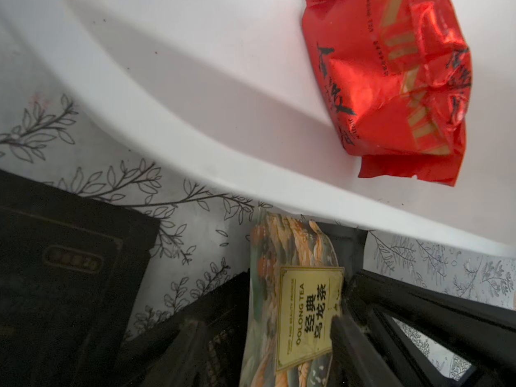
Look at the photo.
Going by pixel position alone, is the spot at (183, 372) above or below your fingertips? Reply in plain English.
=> The spot at (183, 372) appears below the fingertips in the camera image.
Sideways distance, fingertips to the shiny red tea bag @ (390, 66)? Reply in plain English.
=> 5.0 cm to the right to line up with the shiny red tea bag @ (390, 66).
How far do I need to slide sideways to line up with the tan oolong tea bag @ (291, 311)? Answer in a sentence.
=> I'd say 1.1 cm to the right.
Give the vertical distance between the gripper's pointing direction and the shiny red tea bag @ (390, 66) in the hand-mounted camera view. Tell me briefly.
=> Around 7.4 cm up, I think.
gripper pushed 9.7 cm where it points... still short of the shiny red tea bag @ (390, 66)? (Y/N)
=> N
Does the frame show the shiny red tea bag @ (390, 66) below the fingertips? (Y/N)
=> N.
